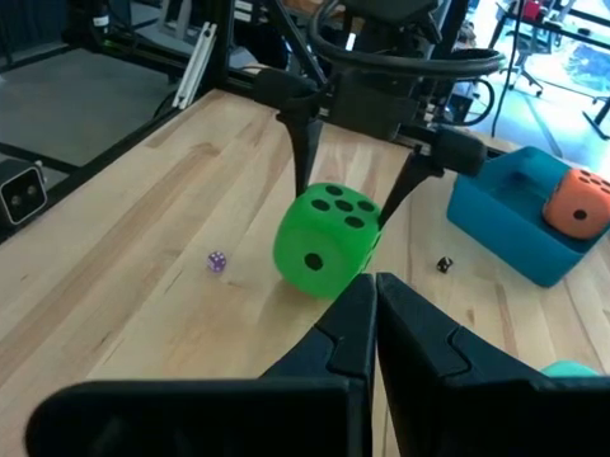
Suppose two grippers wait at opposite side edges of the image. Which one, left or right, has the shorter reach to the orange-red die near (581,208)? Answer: Right
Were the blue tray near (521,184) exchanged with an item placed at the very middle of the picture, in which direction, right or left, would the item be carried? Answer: Right
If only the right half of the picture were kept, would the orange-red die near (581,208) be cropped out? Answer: No
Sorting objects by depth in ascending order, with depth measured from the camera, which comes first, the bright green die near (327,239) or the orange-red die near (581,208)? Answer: The bright green die
